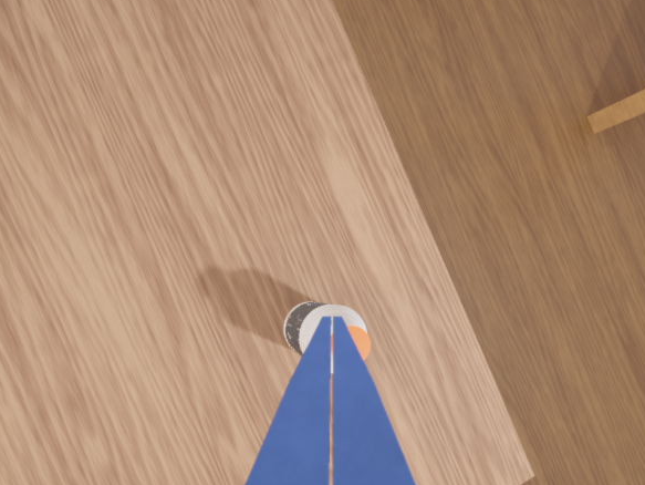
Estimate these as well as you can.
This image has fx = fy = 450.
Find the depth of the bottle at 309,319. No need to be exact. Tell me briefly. From the viewpoint of this photo, the bottle at 309,319 is 39 cm away.
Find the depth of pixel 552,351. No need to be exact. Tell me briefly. From the viewpoint of this photo, pixel 552,351 is 136 cm away.
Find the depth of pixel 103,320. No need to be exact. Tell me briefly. From the viewpoint of this photo, pixel 103,320 is 46 cm away.
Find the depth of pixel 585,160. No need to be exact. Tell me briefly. From the viewpoint of this photo, pixel 585,160 is 146 cm away.
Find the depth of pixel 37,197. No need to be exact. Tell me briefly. From the viewpoint of this photo, pixel 37,197 is 46 cm away.
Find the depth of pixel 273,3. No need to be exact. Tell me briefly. From the viewpoint of this photo, pixel 273,3 is 54 cm away.
